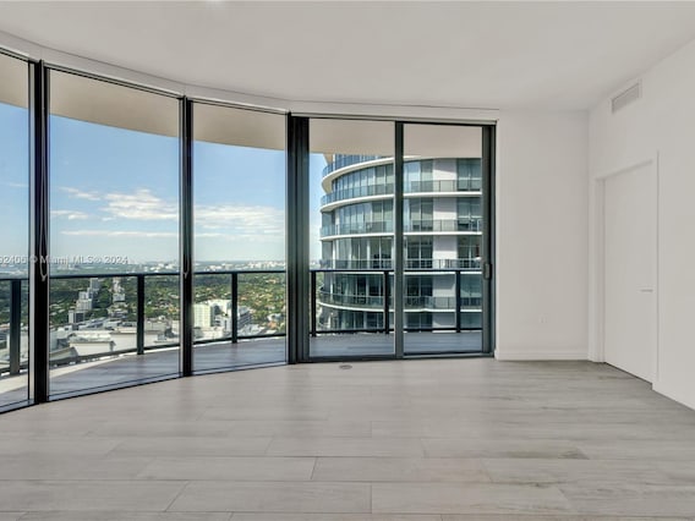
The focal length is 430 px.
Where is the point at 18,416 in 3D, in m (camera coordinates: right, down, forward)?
(-2.37, 1.13, 3.19)

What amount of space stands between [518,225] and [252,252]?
295cm

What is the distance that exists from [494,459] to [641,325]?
2.60m

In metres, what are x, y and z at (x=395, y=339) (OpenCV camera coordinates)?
(0.55, 0.90, 4.86)

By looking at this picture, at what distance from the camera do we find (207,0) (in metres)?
2.81

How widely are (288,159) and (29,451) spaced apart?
10.6 feet

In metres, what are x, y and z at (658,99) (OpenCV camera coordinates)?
(2.67, -1.38, 3.59)

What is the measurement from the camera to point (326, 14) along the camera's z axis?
2.90 meters

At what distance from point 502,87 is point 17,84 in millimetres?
4140

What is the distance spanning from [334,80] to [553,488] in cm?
357

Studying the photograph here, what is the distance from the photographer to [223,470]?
2.31 m

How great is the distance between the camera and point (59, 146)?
11.9 ft

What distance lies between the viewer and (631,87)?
3.93m

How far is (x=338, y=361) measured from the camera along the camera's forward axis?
15.5ft

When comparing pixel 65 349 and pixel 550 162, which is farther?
pixel 550 162

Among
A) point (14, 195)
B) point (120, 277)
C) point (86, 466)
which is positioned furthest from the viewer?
point (120, 277)

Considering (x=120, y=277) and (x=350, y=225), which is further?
(x=350, y=225)

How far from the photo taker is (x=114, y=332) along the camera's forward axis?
14.0 ft

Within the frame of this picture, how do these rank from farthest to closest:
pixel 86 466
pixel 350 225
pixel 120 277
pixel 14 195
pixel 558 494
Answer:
pixel 350 225 > pixel 120 277 > pixel 14 195 > pixel 86 466 > pixel 558 494

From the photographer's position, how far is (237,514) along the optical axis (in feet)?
6.32

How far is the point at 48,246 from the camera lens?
3.53 metres

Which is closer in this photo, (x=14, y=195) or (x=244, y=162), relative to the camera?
(x=14, y=195)

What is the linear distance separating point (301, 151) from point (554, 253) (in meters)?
3.04
